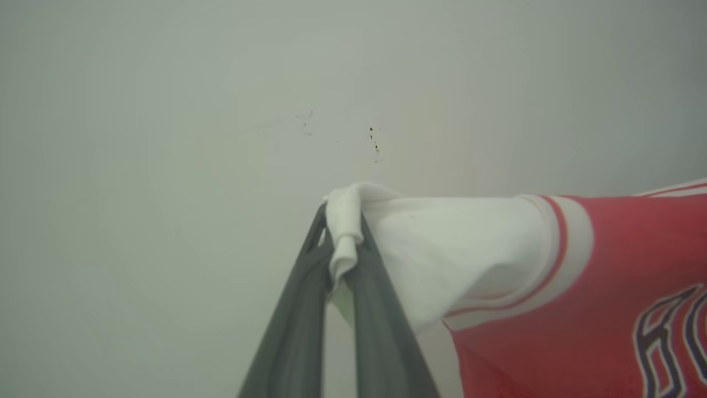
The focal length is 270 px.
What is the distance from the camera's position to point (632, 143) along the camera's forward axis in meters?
0.443

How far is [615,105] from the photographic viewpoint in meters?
0.434

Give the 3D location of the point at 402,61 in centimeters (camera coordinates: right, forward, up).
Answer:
(7.4, 39.0, 18.9)

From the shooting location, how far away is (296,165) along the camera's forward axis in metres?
0.368

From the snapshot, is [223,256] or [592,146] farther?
[592,146]

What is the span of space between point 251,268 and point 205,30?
35.4 cm

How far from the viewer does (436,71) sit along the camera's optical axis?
0.392m

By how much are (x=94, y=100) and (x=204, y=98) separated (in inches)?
6.19

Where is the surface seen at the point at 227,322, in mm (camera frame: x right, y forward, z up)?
(-168, 360, -177)

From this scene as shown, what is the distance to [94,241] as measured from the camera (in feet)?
1.109

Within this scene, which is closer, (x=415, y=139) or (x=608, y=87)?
(x=415, y=139)

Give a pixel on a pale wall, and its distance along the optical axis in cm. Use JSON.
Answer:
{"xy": [166, 139], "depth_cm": 38.6}

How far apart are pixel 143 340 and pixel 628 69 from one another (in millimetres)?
866

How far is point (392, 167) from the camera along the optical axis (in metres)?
0.386

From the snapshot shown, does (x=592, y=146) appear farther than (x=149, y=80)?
Yes

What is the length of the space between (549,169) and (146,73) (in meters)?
0.633

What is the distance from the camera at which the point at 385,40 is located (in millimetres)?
403

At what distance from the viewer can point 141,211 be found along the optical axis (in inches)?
13.69
